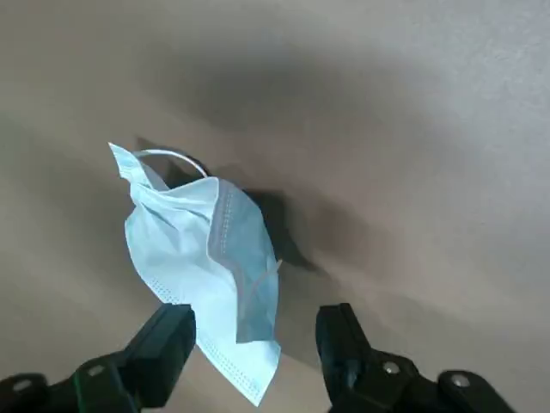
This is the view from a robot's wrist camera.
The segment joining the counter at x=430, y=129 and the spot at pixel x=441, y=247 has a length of 6.6cm.
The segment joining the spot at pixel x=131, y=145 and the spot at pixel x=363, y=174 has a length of 15.8cm.
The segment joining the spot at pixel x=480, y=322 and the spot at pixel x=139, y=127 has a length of 24.5cm.
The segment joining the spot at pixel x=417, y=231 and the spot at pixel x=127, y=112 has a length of 19.9cm.
